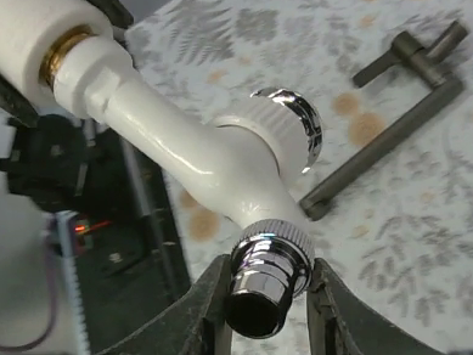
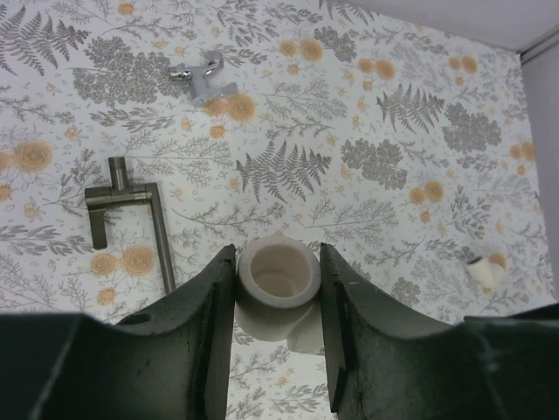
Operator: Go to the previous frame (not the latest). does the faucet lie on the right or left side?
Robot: left
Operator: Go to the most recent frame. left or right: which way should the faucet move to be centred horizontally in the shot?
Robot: right
